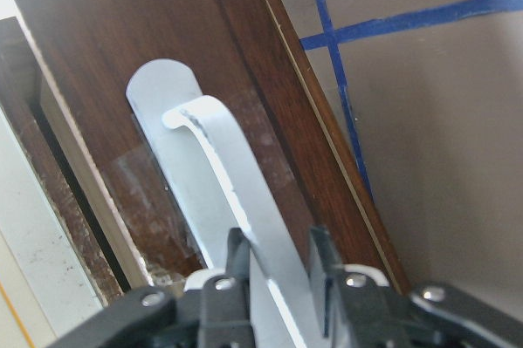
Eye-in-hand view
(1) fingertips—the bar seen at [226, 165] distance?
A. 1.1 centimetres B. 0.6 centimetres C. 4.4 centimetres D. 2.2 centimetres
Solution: C.
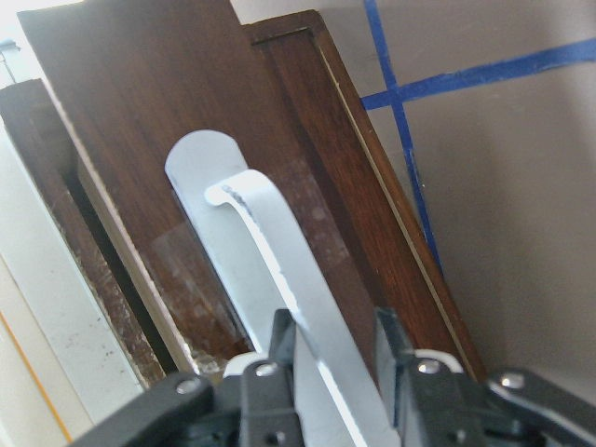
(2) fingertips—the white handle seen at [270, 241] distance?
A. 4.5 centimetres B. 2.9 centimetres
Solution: A.
